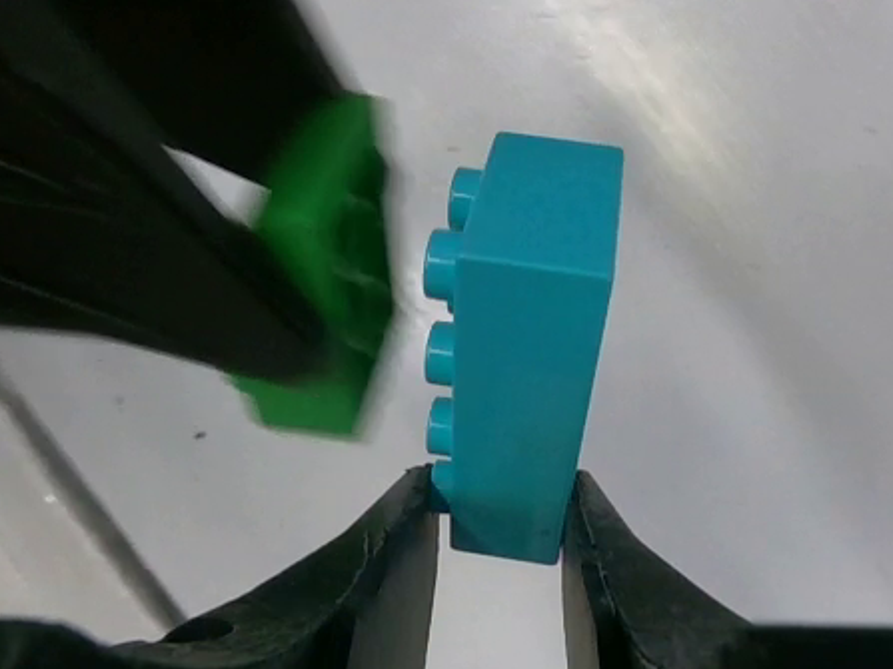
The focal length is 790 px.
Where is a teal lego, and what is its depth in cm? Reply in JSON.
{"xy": [518, 268], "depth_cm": 9.3}
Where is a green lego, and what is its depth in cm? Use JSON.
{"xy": [318, 222], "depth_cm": 10.3}
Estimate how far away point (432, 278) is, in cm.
10.4
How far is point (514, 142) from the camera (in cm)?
11.2
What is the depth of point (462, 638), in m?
0.36
